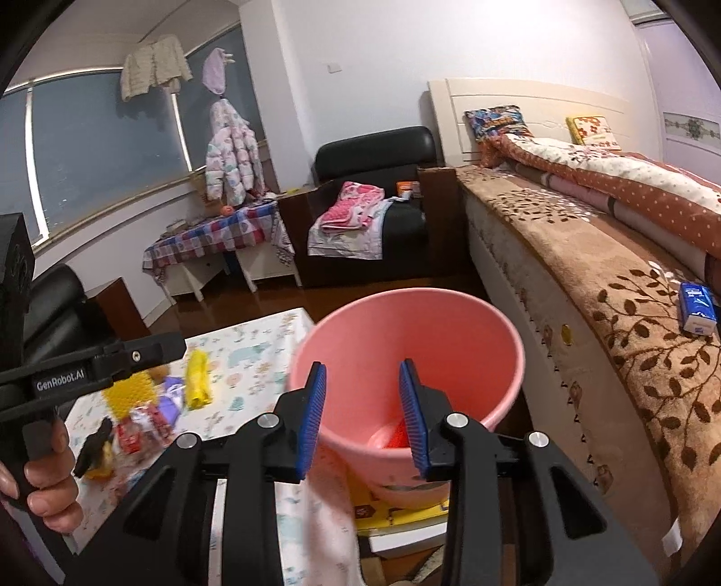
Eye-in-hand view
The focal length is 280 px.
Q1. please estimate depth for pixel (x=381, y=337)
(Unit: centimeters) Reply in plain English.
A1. The distance from the camera to pixel (x=381, y=337) is 35.5 centimeters.

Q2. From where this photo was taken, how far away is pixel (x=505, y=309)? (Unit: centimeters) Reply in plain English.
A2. Pixel (x=505, y=309) sits 77.5 centimeters from the camera.

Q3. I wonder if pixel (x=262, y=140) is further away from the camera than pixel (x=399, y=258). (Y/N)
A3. Y

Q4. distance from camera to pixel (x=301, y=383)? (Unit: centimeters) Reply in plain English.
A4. The camera is separated from pixel (x=301, y=383) by 25.1 centimeters.

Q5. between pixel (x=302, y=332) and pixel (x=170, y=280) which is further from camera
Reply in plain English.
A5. Comparing how far pixel (x=302, y=332) and pixel (x=170, y=280) are from the camera, the farther is pixel (x=170, y=280).

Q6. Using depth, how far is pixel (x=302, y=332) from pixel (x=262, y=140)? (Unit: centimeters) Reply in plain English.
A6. The actual distance between pixel (x=302, y=332) and pixel (x=262, y=140) is close to 200.8 centimeters.

